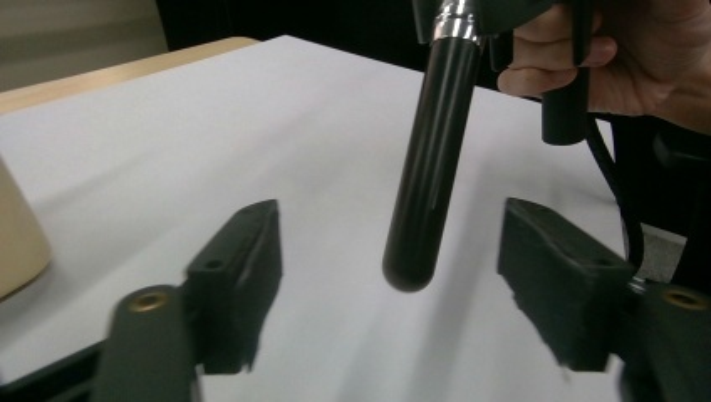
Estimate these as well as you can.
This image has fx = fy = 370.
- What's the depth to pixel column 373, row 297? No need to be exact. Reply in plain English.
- 208 mm from the camera.
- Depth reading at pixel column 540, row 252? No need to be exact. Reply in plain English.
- That's 80 mm.
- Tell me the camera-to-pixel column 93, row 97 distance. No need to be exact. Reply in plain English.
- About 356 mm from the camera.
